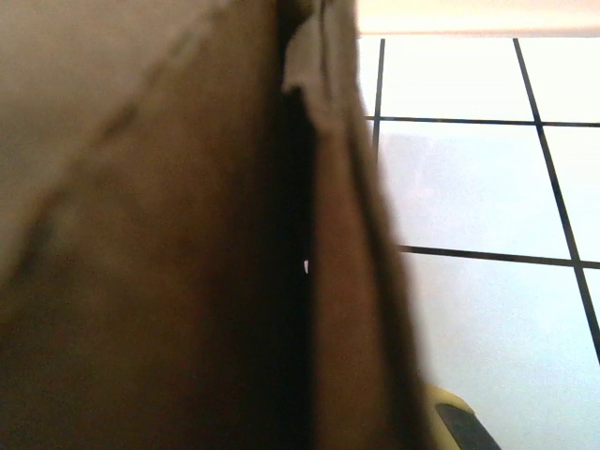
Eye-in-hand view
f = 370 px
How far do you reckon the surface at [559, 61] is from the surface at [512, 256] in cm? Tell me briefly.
Roughly 17.4cm in a straight line.
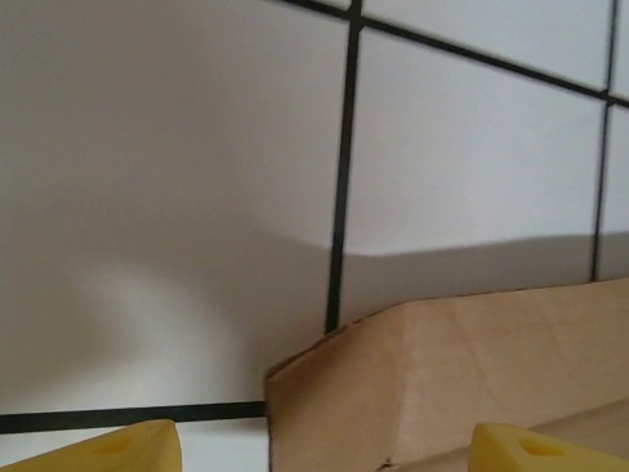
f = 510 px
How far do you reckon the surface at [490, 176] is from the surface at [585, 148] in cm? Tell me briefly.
Roughly 4.4cm in a straight line.
